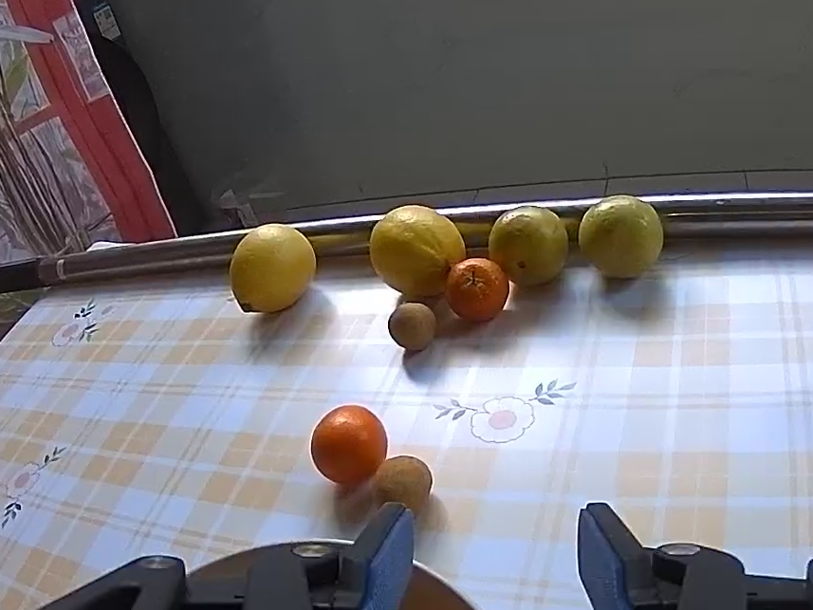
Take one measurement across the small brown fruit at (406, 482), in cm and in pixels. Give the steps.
True size ≈ 2.5 cm
Edge pixels: (375, 473), (430, 490)
Size in pixels = sqrt((430 - 375)^2 + (490 - 473)^2) = 58 px
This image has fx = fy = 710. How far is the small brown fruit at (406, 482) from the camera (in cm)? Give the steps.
Depth = focal length * true size / size in pixels = 710 * 2.5 / 58 = 30.6 cm
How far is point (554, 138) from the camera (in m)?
1.456
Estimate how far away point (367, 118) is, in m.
1.526
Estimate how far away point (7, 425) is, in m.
0.441
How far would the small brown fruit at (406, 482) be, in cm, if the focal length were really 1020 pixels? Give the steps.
Depth = focal length * true size / size in pixels = 1020 * 2.5 / 58 = 44.0 cm
